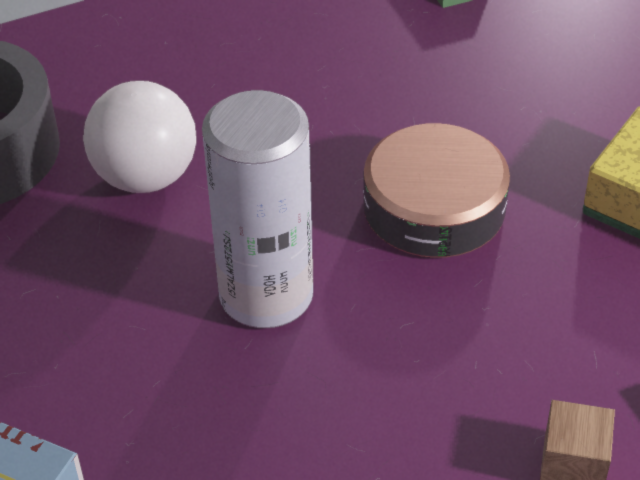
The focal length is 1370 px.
Depth reading at the can located at x=435, y=190, in centimetres?
About 78.4 centimeters.

What distance is there between the ball located at x=139, y=136 and the cube located at x=577, y=442, in centimetres?
About 30.3 centimeters.

Compute the norm of the vector from point x=482, y=299 to the can located at x=435, y=190. Use centimetres.
About 6.8 centimeters.

Which is nearer to the camera, would you say: the ball located at x=139, y=136 or the cube located at x=577, y=442?
The cube.

Camera distance of point x=449, y=253, in centimetres?
About 78.9 centimeters.

Depth estimate for point x=482, y=299, please. Use centimetres.
About 77.4 centimeters.

